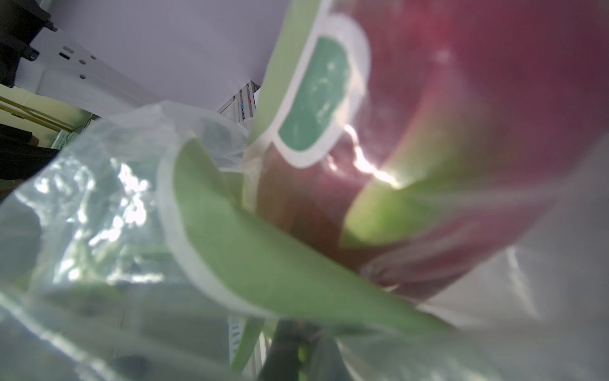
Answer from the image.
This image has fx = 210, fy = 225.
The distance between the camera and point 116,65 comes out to 52.5cm.
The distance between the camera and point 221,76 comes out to 62.6cm.
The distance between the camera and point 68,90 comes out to 24.6cm.
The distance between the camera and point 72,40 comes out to 24.8cm.
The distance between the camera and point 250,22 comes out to 51.1cm.
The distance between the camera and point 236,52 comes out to 57.2cm.
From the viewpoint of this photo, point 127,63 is 52.9cm away.
